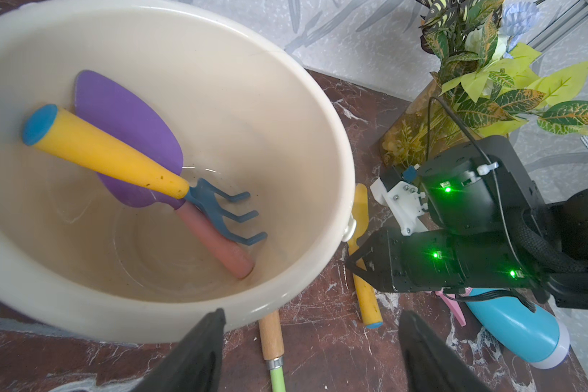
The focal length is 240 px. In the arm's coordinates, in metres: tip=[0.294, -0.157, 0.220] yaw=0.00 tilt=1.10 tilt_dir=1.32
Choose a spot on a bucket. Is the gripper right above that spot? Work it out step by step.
Bucket: at (233, 85)
Going straight down, the gripper lands at: (222, 343)
Error right in the image ≈ -0.049 m (measured parallel to the ground, though from here the point appears right of the landing spot)
Error up in the image ≈ 0.194 m
Image right, in the arm's axes = (cos(yaw), sin(yaw)) = (cos(0.00), sin(0.00)) = (1.000, 0.000)
Image up, in the arm's axes = (-sin(yaw), cos(yaw)) = (0.000, 1.000)
Move = error right * image right + error up * image up = -0.049 * (1.000, 0.000) + 0.194 * (0.000, 1.000) = (-0.049, 0.194) m
Goal = tip + move = (0.294, -0.157) + (-0.049, 0.194) = (0.245, 0.037) m
Distance to move = sqrt((-0.049)^2 + 0.194^2) = 0.200 m
Lined up (within 0.02 m)? 0.200 >= 0.02, so no
